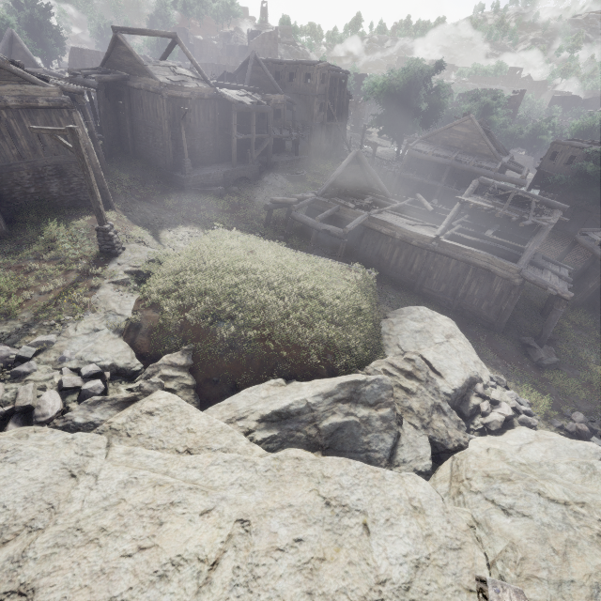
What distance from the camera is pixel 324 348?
1014 cm

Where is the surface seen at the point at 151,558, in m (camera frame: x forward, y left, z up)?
(4.72, 2.34, -4.05)

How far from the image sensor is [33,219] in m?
14.6

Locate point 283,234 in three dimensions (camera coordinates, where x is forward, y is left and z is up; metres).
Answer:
(23.12, 1.34, 5.09)

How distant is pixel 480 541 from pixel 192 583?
16.5 ft

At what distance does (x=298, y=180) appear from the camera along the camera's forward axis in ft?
106

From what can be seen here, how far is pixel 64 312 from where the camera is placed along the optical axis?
32.4 ft

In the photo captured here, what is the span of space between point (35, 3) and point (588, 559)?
100.0 meters

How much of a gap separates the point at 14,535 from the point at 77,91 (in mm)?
23110

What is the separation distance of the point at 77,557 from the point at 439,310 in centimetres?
1799

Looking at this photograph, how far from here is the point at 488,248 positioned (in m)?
18.1

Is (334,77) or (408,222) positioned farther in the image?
(334,77)

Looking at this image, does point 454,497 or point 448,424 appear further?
point 448,424

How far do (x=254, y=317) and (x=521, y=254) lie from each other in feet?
53.2

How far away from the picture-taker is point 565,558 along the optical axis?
516 centimetres

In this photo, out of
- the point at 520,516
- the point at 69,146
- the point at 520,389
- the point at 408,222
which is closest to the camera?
the point at 520,516

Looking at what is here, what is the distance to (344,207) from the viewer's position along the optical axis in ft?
68.5

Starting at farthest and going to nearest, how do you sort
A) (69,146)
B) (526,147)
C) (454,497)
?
(526,147), (69,146), (454,497)

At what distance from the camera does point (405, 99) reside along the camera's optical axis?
4038cm

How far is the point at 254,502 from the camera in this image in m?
5.45

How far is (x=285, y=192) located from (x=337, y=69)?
18.4 meters

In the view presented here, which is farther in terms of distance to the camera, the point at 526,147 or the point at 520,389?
the point at 526,147

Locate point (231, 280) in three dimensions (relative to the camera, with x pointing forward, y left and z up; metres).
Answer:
(11.30, 2.60, 0.76)
